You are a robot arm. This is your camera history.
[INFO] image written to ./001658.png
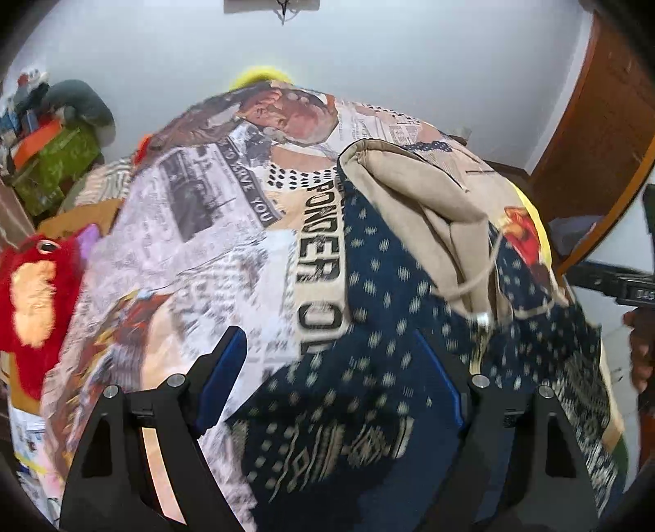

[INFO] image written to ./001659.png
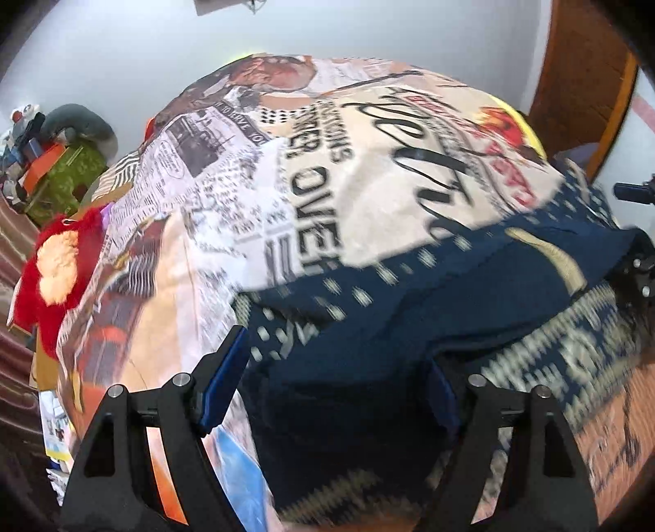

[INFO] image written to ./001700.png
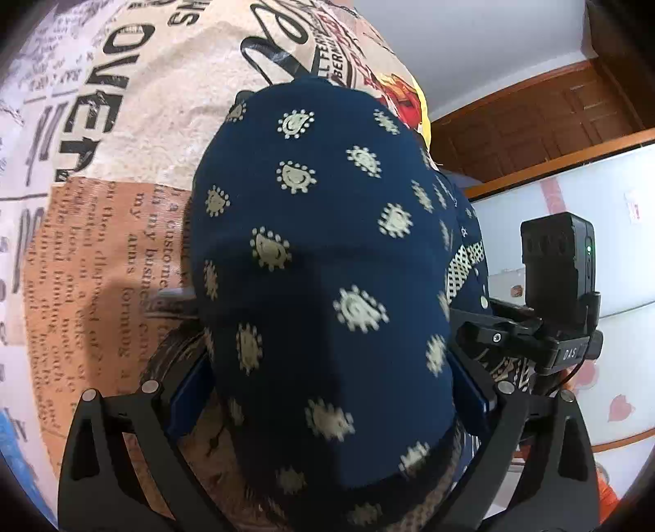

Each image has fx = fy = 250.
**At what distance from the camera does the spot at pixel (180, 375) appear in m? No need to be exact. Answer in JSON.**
{"answer_m": 0.07}

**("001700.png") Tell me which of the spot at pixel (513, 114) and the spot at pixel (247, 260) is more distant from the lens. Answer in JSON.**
{"answer": "spot at pixel (513, 114)"}

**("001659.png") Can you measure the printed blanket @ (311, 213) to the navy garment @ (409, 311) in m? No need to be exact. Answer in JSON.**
{"answer_m": 0.14}

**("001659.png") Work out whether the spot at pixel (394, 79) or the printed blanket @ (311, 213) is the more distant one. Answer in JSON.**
{"answer": "spot at pixel (394, 79)"}

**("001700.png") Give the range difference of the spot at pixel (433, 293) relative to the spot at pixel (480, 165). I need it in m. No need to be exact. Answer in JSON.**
{"answer_m": -1.49}

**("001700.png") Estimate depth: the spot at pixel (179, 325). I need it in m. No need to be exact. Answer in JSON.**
{"answer_m": 0.11}

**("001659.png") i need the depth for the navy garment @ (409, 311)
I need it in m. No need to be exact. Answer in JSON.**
{"answer_m": 0.15}

